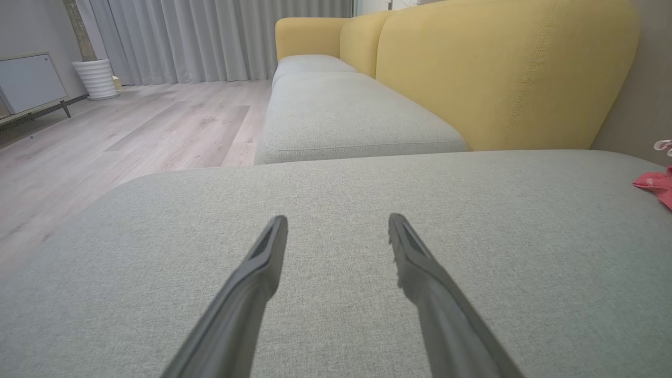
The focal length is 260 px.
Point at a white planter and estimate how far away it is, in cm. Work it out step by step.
Position in the image: (96, 79)
Endpoints: (83, 82), (112, 74)
Span in the image = √((112 - 83)² + (82 - 74)²) = 30 px
True span ≈ 28.4 cm
Depth = focal length · true span / span in the image = 260 · 28.4 / 30 = 246.1 cm
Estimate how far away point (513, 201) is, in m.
0.324
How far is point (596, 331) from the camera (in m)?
0.192
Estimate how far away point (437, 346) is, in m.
0.065
